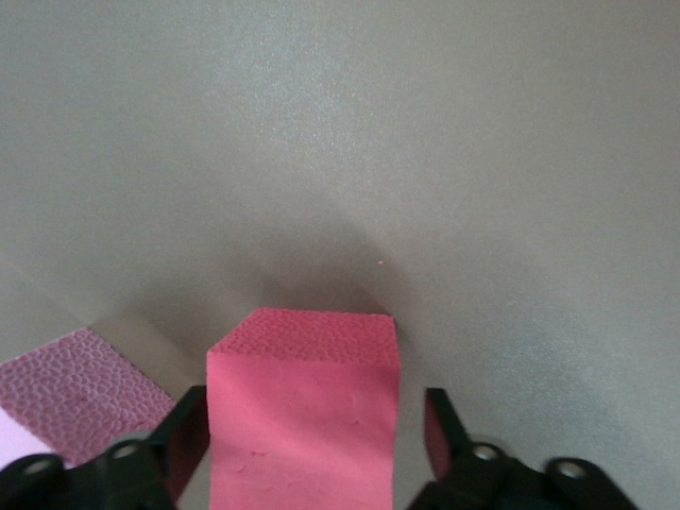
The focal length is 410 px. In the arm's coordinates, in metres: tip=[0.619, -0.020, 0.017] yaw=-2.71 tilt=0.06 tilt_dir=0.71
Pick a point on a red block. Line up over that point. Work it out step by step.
Red block: pixel (302, 409)
Spot straight below the gripper: (317, 415)
Gap right in the picture ~ 0.000 m
Gap up in the picture ~ 0.020 m
Picture right, in the arm's axes = (cos(yaw), sin(yaw)) = (cos(-2.71), sin(-2.71)) = (-0.908, -0.418)
Picture up, in the arm's axes = (-sin(yaw), cos(yaw)) = (0.418, -0.908)
Move = gap right * picture right + gap up * picture up = 0.000 * (-0.908, -0.418) + 0.020 * (0.418, -0.908) = (0.008, -0.018) m
Goal = tip + move = (0.619, -0.020) + (0.008, -0.018) = (0.627, -0.038) m
Distance to move = sqrt(0.008**2 + (-0.018)**2) = 0.01970 m
Lined up already (within 0.02 m)? 0.01970 < 0.02, so yes
